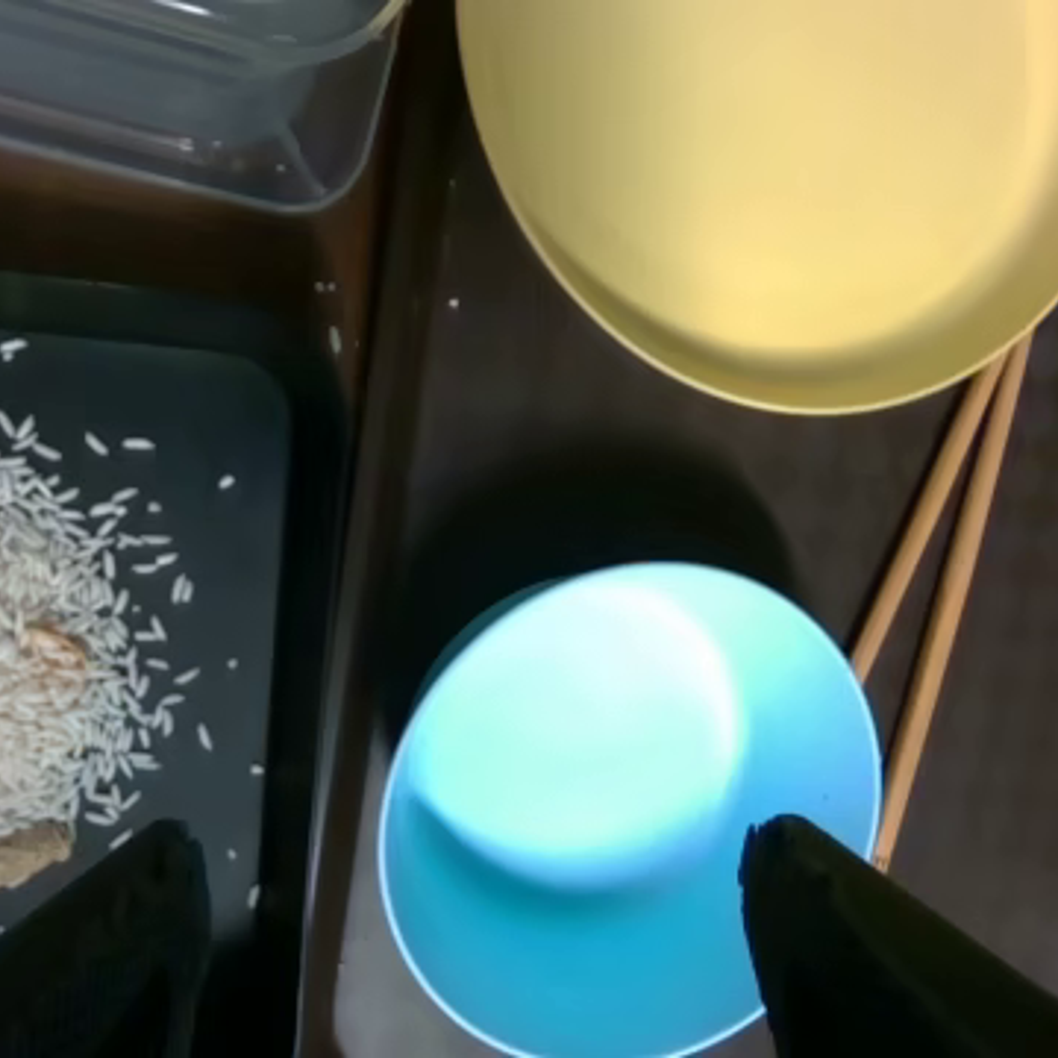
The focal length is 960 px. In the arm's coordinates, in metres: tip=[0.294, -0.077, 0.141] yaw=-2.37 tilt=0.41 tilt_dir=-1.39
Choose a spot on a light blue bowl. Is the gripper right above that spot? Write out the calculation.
Light blue bowl: pixel (642, 715)
Spot straight below the gripper: (324, 598)
Error right in the picture ≈ 0.085 m
Error up in the picture ≈ -0.036 m
Picture right, in the arm's axes = (cos(yaw), sin(yaw)) = (cos(-2.37), sin(-2.37)) = (-0.717, -0.697)
Picture up, in the arm's axes = (-sin(yaw), cos(yaw)) = (0.697, -0.717)
Move = error right · picture right + error up · picture up = 0.085 · (-0.717, -0.697) + (-0.036) · (0.697, -0.717) = (-0.086, -0.033) m
Target = tip + move = (0.294, -0.077) + (-0.086, -0.033) = (0.208, -0.110) m
Length of the move = √((-0.086)² + (-0.033)²) = 0.092 m
Lined up (within 0.02 m)? 0.092 ≥ 0.02, so no
